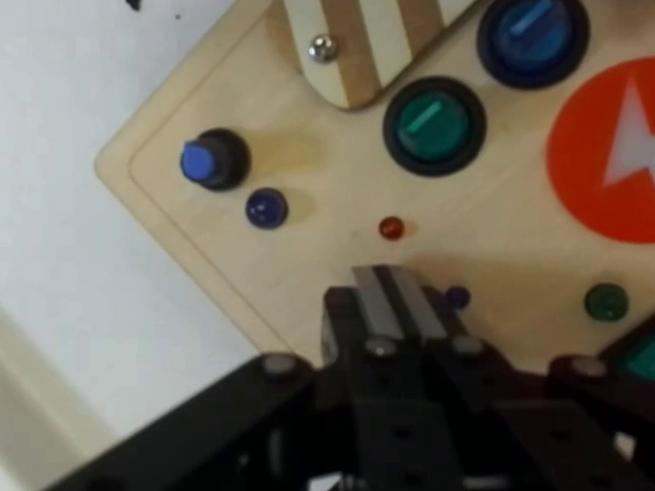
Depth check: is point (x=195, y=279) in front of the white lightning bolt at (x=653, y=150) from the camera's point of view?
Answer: No
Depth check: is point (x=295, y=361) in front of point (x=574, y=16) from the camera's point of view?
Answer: Yes
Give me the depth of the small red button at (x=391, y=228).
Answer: 16.9 cm
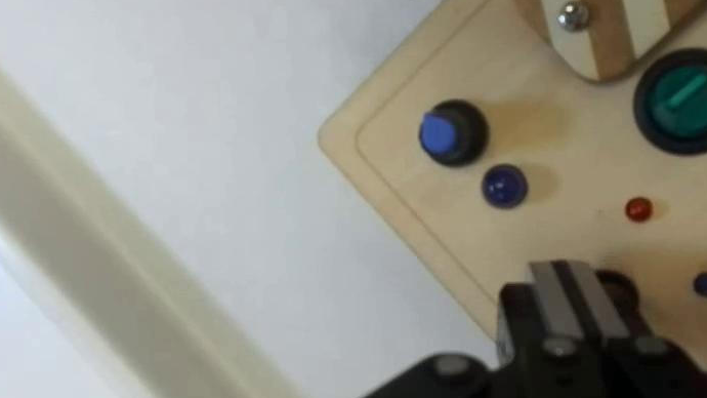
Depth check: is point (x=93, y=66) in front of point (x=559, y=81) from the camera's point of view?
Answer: No
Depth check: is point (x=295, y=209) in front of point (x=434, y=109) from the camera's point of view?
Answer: No
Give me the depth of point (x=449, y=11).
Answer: 17.3 cm
